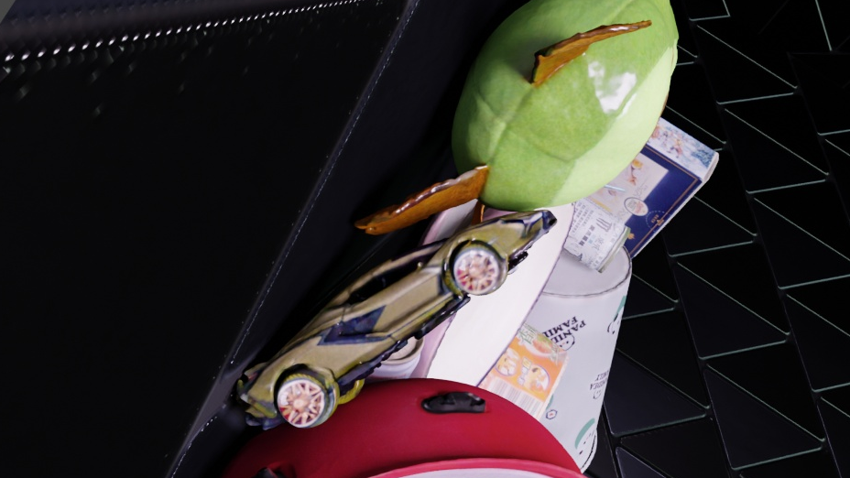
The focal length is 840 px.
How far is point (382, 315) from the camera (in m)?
0.345
